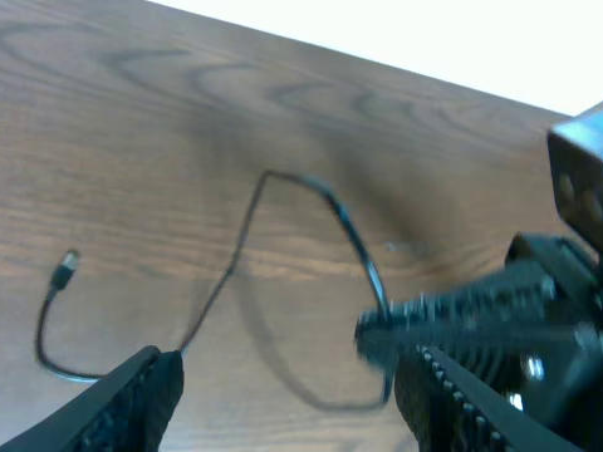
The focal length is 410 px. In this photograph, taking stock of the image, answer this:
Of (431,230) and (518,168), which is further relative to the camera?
(518,168)

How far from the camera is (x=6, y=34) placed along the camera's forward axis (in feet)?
1.355

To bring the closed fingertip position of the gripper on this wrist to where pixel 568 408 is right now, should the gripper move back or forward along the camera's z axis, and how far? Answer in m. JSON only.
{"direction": "forward", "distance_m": 0.058}

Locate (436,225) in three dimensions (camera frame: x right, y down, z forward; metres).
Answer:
(0.197, -0.001, 0.600)

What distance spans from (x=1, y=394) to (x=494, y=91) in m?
0.844

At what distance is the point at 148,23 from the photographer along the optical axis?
1.610ft

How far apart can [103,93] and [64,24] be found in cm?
9.2

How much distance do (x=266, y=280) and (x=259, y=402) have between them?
127mm

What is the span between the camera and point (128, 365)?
0.080m

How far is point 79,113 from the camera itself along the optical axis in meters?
0.423

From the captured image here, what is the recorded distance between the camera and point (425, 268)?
1.856ft

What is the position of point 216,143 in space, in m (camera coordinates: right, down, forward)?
(-0.101, -0.098, 0.483)

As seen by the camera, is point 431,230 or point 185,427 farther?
point 431,230

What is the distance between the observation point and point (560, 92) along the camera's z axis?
2.581 ft

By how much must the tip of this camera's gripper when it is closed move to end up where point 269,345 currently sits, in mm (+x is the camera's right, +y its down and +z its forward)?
(-31, 95, 342)

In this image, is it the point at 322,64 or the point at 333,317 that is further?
the point at 322,64

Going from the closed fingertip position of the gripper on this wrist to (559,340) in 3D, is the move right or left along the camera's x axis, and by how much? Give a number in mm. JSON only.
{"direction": "right", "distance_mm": 92}

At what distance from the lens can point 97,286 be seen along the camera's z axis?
38.1 centimetres

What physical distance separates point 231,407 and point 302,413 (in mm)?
78

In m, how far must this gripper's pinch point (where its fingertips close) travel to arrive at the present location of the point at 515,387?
0.112

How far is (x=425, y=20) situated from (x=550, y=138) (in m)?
0.511

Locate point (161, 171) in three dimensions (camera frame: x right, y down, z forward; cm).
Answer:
(-15.4, -6.0, 44.3)

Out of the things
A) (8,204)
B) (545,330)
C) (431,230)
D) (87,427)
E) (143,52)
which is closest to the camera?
(87,427)

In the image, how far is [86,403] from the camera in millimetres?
66

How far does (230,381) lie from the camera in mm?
408

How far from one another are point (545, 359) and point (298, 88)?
49.0cm

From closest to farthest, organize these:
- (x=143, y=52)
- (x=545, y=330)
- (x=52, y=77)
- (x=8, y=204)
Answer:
(x=545, y=330), (x=8, y=204), (x=52, y=77), (x=143, y=52)
